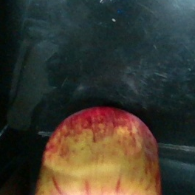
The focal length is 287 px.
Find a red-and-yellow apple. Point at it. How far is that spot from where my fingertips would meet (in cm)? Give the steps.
Where the fingertips would meet: pixel (113, 174), depth ~ 16.4 cm
Red-and-yellow apple: pixel (97, 174), depth ~ 12.5 cm
Forward = object depth - fingertip depth = 12.5 - 16.4 = -3.9 cm
Right of the fingertips ~ -0.4 cm
Down from the fingertips ~ -1.5 cm
Distance = sqrt(forward**2 + right**2 + down**2) = sqrt((-3.9)**2 + (-0.4)**2 + (-1.5)**2) = 4.2 cm
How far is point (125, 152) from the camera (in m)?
0.133
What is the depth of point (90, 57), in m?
0.174
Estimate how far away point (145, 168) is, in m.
0.133
